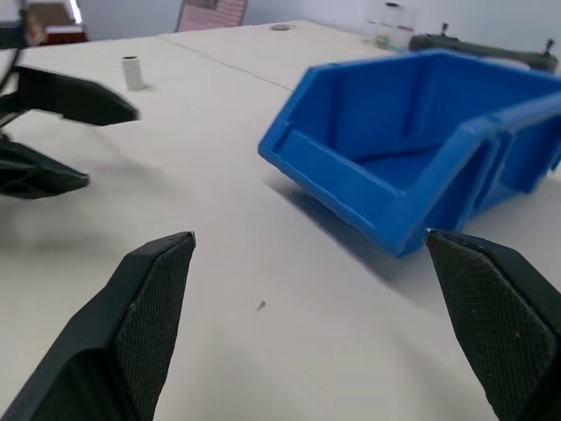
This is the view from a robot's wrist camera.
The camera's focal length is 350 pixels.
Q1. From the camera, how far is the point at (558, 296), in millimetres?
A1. 63 millimetres

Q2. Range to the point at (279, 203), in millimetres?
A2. 235 millimetres

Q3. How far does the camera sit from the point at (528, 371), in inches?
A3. 2.4 inches

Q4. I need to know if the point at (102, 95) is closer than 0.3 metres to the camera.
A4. yes

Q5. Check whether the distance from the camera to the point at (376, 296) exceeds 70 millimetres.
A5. yes

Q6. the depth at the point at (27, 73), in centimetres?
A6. 21.2 centimetres

